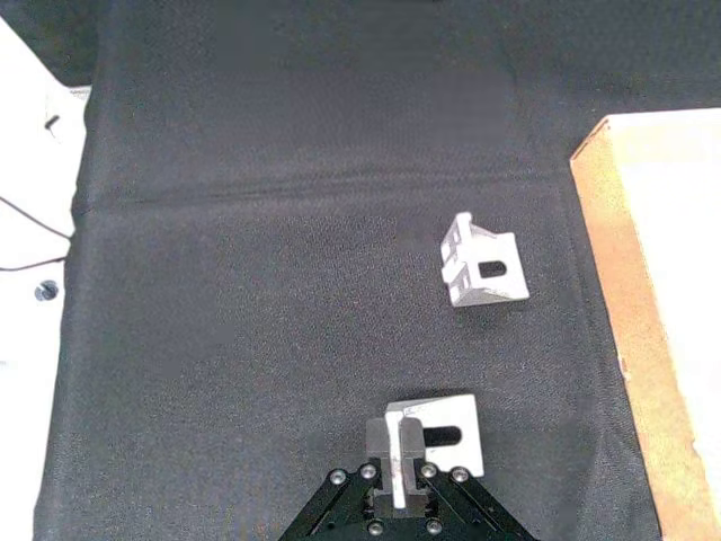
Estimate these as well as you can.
Operator: Looking at this photo, is the spot at 264,116 farther from the camera than the spot at 192,419? Write 1 for yes and 0 for no.
Robot: 1
Operator: Looking at this photo, is the spot at 566,94 farther from the camera than the spot at 701,361? Write 1 for yes and 0 for no.
Robot: 1
Operator: Looking at this photo, is the spot at 408,158 farther from the camera than the spot at 553,435? Write 1 for yes and 0 for no.
Robot: 1
